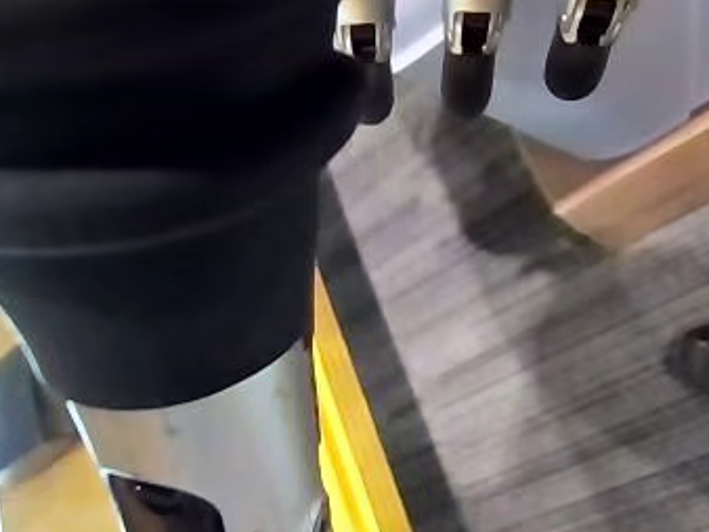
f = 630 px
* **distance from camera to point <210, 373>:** 0.07 meters
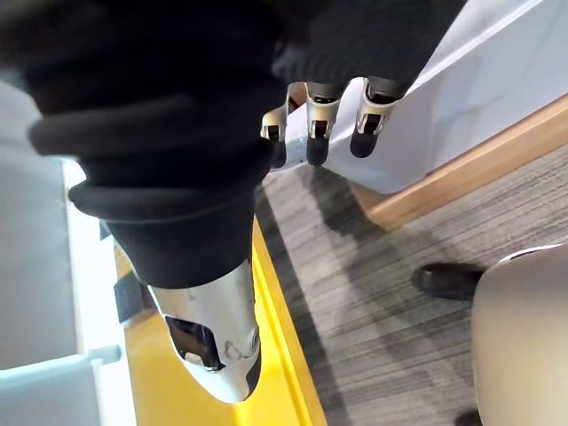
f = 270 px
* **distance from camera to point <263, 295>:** 0.52 meters
